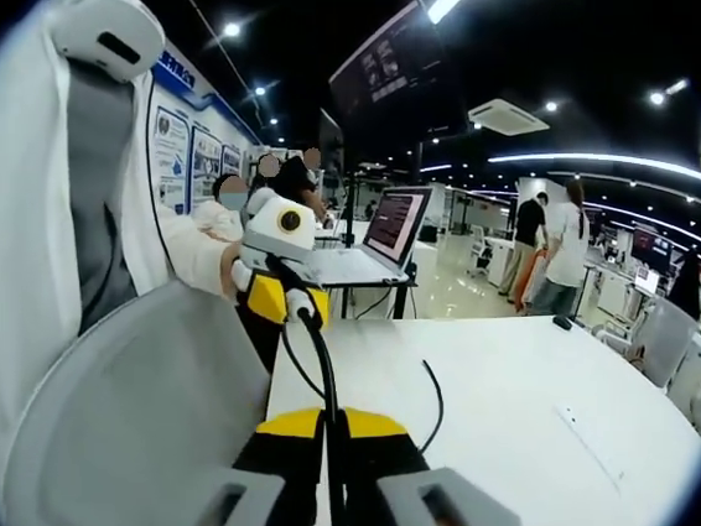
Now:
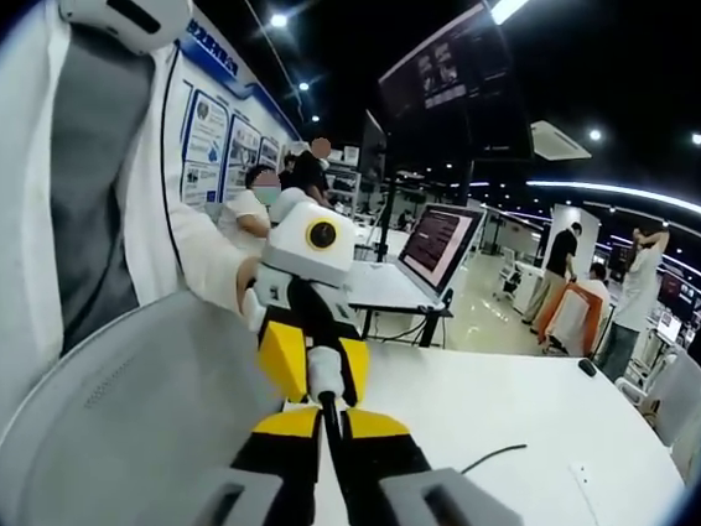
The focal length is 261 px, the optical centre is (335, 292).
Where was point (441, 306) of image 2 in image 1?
[405, 277]
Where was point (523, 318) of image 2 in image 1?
[499, 290]
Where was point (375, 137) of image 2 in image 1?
[332, 134]
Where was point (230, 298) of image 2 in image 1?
[215, 283]
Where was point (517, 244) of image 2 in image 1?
[486, 221]
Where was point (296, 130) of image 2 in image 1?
[256, 135]
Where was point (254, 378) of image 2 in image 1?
[242, 357]
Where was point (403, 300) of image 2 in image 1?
[369, 276]
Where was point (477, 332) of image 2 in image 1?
[455, 309]
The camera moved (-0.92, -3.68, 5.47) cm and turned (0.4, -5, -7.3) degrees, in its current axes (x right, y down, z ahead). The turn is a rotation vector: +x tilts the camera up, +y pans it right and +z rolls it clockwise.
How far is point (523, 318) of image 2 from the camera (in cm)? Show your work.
In image 1: (499, 290)
Lens distortion: too large to triangulate
Estimated depth ≈ 296.7 cm
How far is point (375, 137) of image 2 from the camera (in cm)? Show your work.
In image 1: (332, 134)
Lens distortion: too large to triangulate
Estimated depth ≈ 128.7 cm
